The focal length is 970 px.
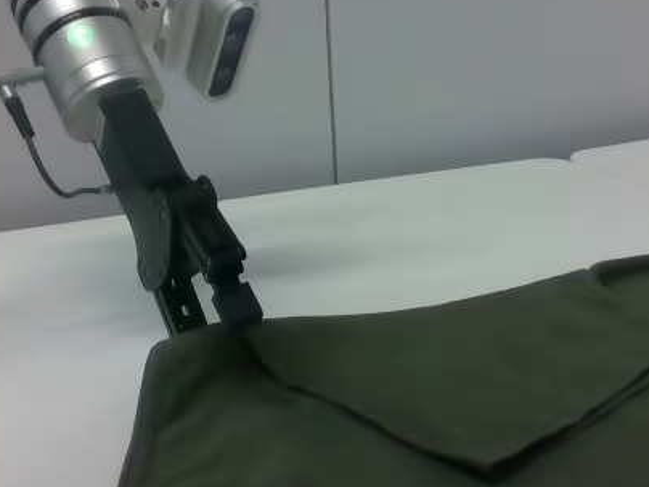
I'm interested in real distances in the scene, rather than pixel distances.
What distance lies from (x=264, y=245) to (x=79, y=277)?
0.135m

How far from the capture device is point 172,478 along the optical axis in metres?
0.407

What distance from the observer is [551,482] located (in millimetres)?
399

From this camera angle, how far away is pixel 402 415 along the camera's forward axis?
453mm

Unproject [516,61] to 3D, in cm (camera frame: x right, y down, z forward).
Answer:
(18.5, -17.6, 94.7)

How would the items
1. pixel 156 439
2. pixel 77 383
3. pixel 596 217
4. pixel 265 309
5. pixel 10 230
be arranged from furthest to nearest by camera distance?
pixel 10 230 → pixel 596 217 → pixel 265 309 → pixel 77 383 → pixel 156 439

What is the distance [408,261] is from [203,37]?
8.07 inches

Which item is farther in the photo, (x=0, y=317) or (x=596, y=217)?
(x=596, y=217)

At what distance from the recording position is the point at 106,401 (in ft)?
1.599

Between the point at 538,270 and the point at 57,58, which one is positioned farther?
the point at 538,270

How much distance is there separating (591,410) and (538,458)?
1.98 inches

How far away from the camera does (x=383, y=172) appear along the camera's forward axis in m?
0.938

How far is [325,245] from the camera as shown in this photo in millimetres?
706

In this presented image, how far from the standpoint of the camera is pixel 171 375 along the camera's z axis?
484 mm

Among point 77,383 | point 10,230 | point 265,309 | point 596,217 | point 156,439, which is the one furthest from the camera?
point 10,230

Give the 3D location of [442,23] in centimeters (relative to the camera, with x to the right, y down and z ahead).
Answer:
(11.0, -20.6, 91.4)

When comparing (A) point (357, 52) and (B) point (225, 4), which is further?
(A) point (357, 52)

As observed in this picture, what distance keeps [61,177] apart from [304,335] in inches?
15.95

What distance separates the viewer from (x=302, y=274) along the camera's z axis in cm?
65.2

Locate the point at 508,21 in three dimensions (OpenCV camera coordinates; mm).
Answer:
(175, -211, 933)

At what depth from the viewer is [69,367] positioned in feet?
1.729

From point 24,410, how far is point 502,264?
0.323 meters

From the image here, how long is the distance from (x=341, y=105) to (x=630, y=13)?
0.304 meters
